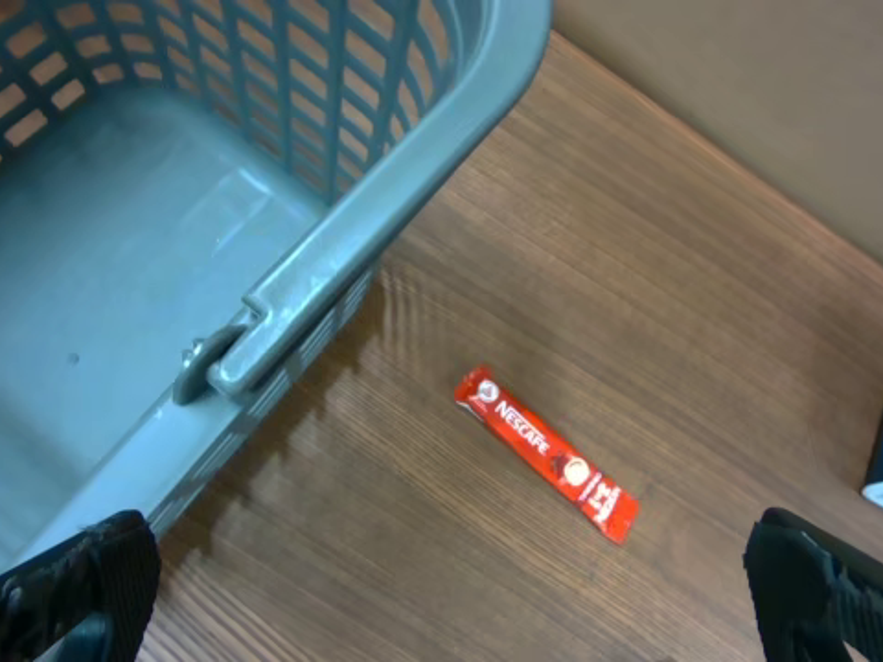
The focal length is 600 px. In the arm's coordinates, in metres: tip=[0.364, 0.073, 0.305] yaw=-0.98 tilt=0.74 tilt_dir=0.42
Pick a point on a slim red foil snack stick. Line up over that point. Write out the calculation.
Slim red foil snack stick: at (607, 504)
Going straight down, the gripper lands at: (377, 509)
Gap right in the picture ≈ 0.161 m
Gap up in the picture ≈ 0.005 m
Picture right, in the arm's axes = (cos(yaw), sin(yaw)) = (cos(-0.98), sin(-0.98)) = (0.557, -0.830)
Picture up, in the arm's axes = (-sin(yaw), cos(yaw)) = (0.830, 0.557)
Move = gap right * picture right + gap up * picture up = 0.161 * (0.557, -0.830) + 0.005 * (0.830, 0.557) = (0.094, -0.131) m
Target = tip + move = (0.364, 0.073) + (0.094, -0.131) = (0.458, -0.058) m
Distance to move = sqrt(0.094^2 + (-0.131)^2) = 0.161 m
Already lined up (within 0.02 m)? 0.161 >= 0.02, so no
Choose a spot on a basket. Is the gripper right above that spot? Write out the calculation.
Basket: at (153, 159)
Going straight down, the gripper lands at: (377, 509)
Gap right in the picture ≈ -0.169 m
Gap up in the picture ≈ 0.233 m
Picture right, in the arm's axes = (cos(yaw), sin(yaw)) = (cos(-0.98), sin(-0.98)) = (0.557, -0.830)
Picture up, in the arm's axes = (-sin(yaw), cos(yaw)) = (0.830, 0.557)
Move = gap right * picture right + gap up * picture up = -0.169 * (0.557, -0.830) + 0.233 * (0.830, 0.557) = (0.099, 0.270) m
Target = tip + move = (0.364, 0.073) + (0.099, 0.270) = (0.463, 0.343) m
Distance to move = sqrt(0.099^2 + 0.270^2) = 0.288 m
Lined up (within 0.02 m)? 0.288 >= 0.02, so no
